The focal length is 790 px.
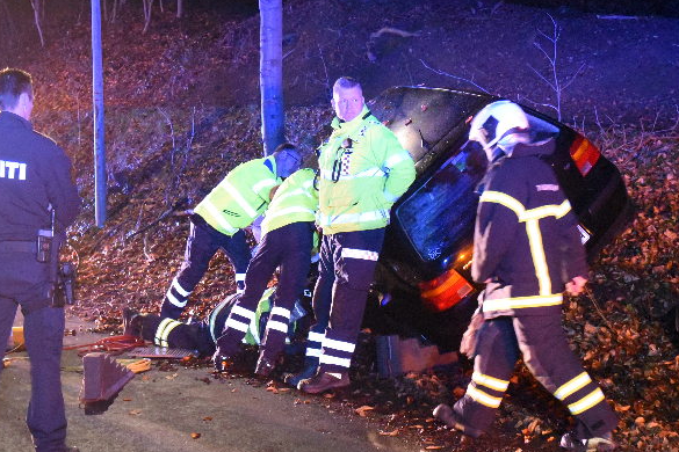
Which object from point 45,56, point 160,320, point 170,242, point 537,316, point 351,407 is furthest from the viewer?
point 45,56

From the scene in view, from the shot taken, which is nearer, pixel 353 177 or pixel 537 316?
pixel 537 316

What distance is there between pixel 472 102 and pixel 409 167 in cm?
83

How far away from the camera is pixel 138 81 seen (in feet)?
53.2

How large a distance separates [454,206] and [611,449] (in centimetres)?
205

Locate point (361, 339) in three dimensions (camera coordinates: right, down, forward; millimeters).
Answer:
(181, 930, 6527)

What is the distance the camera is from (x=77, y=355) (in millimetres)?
6863

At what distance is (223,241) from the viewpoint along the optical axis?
709 cm

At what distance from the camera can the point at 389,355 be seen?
579cm

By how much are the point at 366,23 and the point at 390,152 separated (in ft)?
32.1

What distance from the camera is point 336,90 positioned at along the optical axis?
5.78 m

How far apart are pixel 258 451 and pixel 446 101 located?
3.10m

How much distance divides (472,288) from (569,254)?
116 centimetres

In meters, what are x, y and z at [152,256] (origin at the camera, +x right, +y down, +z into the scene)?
(-2.35, 0.39, 9.97)

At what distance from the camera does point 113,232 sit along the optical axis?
1119 centimetres

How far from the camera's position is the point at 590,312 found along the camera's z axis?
20.2 feet

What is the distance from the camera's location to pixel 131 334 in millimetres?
7322

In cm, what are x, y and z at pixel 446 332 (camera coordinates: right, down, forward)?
(78, 78, 584)

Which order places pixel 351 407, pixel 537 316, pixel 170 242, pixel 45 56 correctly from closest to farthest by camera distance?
1. pixel 537 316
2. pixel 351 407
3. pixel 170 242
4. pixel 45 56

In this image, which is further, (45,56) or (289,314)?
(45,56)

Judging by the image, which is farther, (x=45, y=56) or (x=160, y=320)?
(x=45, y=56)

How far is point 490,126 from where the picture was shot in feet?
16.1

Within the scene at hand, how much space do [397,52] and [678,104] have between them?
5.16 m
